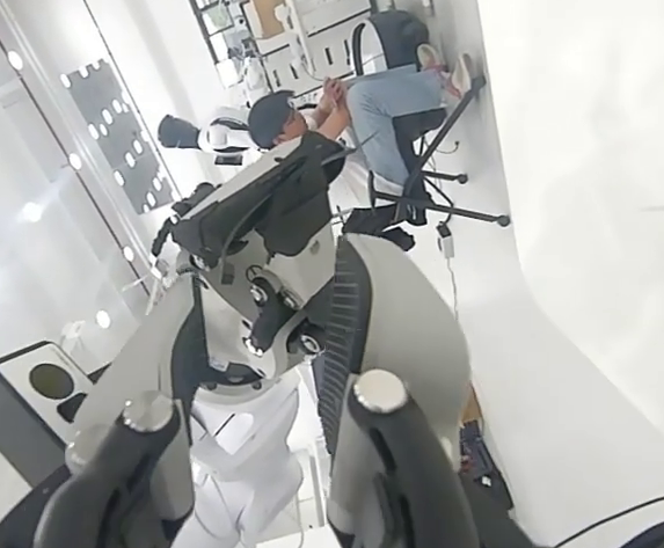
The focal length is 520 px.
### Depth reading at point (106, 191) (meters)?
Roughly 6.18m.

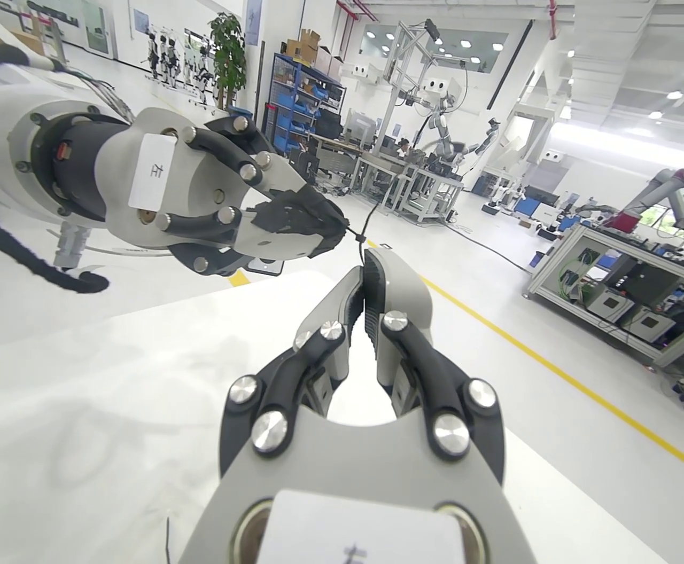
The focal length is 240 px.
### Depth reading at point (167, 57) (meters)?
Roughly 4.33m.

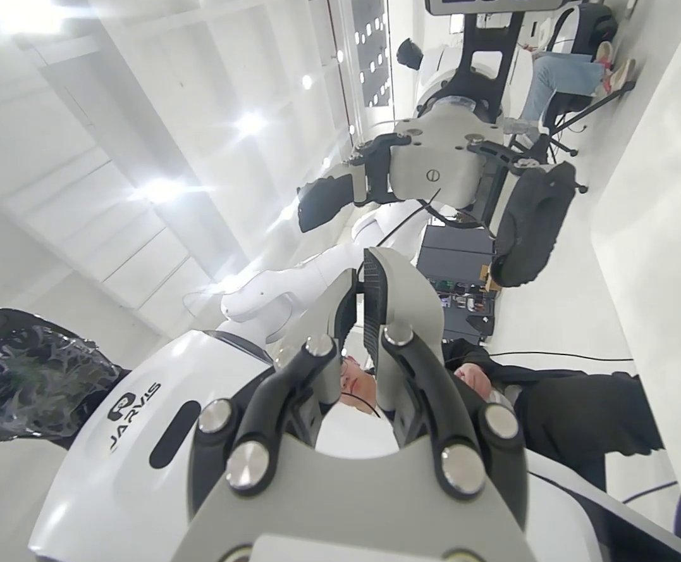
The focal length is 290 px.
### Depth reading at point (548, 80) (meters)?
Roughly 1.67m.

